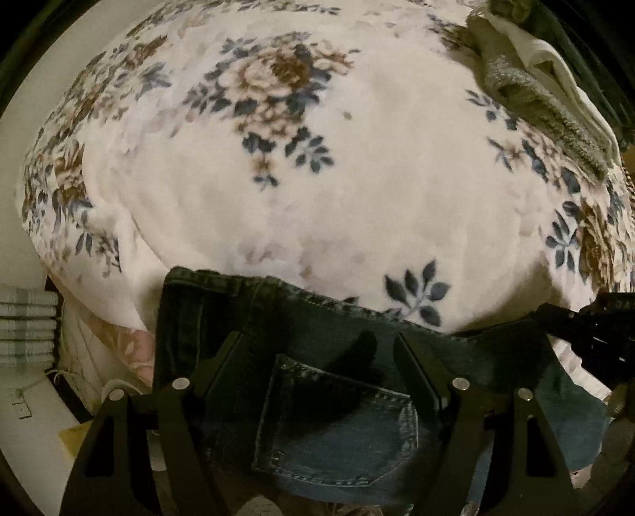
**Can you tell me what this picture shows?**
A black two-armed gripper is positioned over dark denim clothing with a back pocket, lying on a cream blanket with a brown and blue floral pattern, with folded fabric at the upper right.

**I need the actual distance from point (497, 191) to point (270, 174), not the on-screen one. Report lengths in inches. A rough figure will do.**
8

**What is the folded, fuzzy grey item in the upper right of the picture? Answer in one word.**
Towel

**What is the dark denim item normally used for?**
Wearing as clothing

